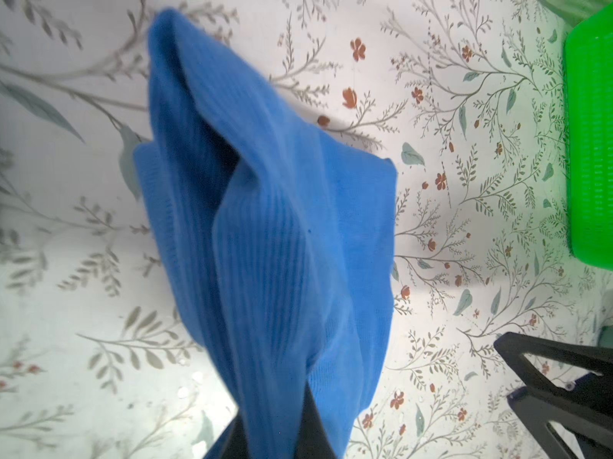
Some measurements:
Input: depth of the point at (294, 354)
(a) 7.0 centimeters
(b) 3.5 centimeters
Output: (a) 7.0 centimeters
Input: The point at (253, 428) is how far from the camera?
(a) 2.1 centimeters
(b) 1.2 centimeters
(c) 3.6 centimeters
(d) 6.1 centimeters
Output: (d) 6.1 centimeters
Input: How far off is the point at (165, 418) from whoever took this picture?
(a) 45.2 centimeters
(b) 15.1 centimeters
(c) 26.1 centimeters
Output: (b) 15.1 centimeters
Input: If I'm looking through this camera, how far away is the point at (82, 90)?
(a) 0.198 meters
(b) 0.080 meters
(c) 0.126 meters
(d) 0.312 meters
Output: (c) 0.126 meters
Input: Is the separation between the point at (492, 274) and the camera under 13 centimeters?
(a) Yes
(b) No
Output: (b) No
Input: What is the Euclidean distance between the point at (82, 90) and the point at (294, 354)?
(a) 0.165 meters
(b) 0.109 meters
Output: (a) 0.165 meters
